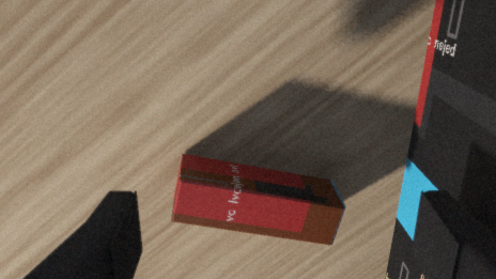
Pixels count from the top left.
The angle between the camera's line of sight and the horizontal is 67 deg.
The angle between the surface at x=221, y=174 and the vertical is 0 deg.
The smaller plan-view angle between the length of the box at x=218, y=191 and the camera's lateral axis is 13 deg.
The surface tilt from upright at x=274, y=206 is 90 deg.
